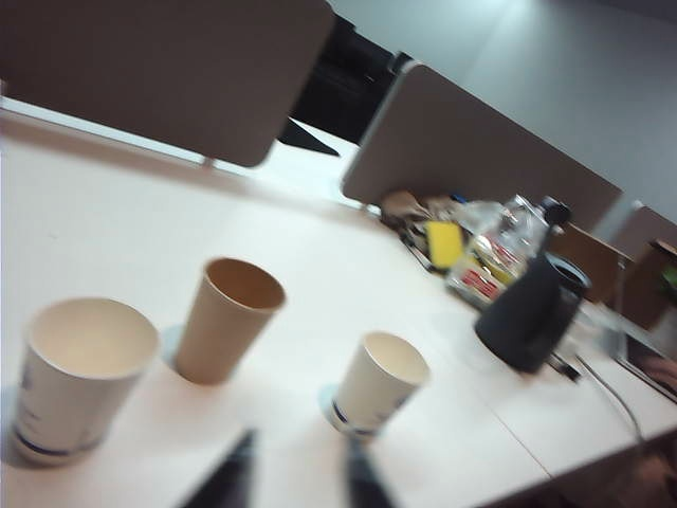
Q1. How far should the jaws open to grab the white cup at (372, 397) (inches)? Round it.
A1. 2 in.

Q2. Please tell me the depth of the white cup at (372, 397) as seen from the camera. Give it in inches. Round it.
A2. 16 in.

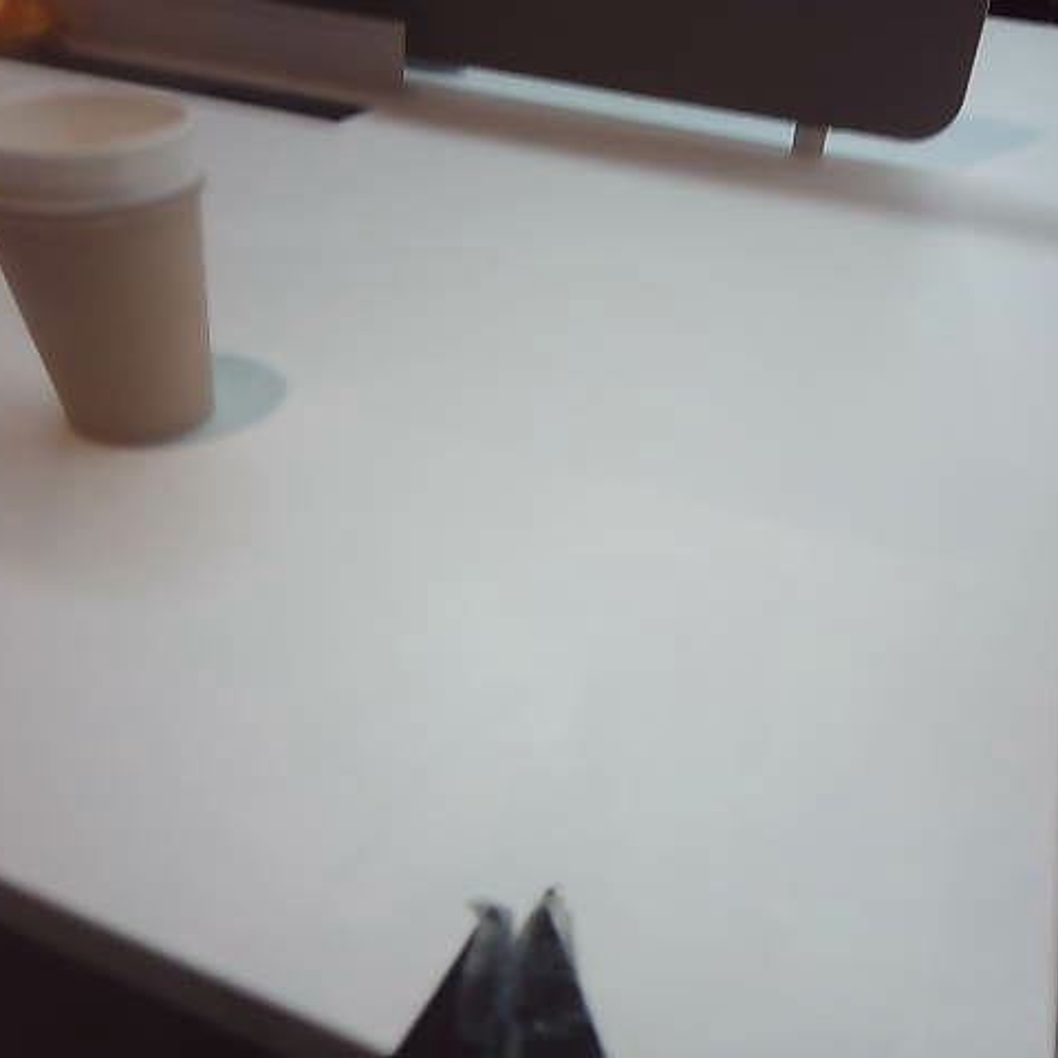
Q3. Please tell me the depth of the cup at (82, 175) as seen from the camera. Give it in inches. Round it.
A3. 12 in.

